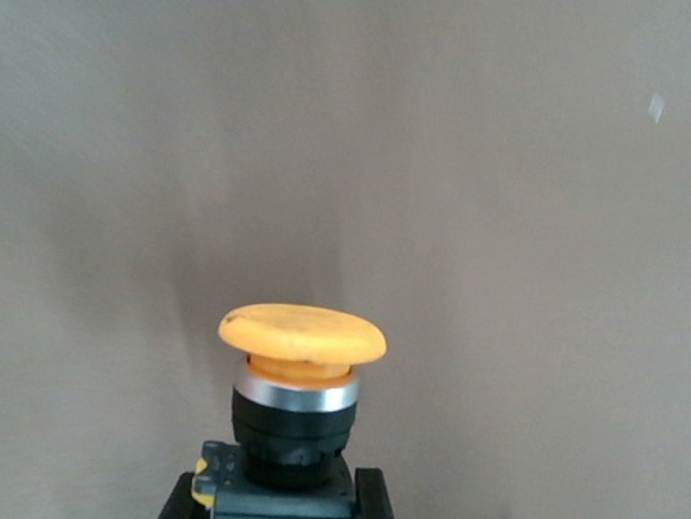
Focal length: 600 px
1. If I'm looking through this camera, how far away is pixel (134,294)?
186 mm
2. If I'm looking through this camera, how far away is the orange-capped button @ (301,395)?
125 mm
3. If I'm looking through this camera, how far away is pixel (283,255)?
199 mm
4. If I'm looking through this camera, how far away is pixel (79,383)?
184 mm
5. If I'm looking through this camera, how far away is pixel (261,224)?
195 mm
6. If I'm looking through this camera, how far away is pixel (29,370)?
179 mm
